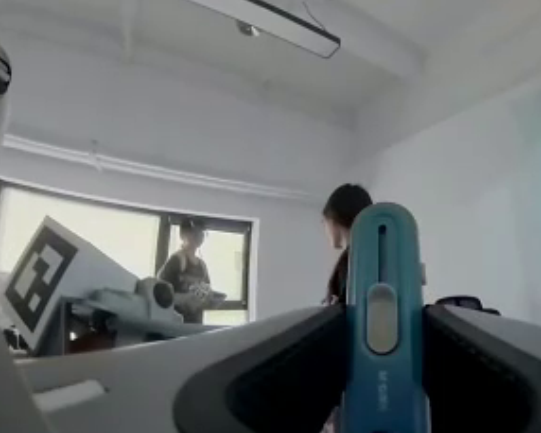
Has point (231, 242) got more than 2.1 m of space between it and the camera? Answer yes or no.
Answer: yes
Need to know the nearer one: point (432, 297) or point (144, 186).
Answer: point (432, 297)
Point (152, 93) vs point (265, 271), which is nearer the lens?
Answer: point (152, 93)
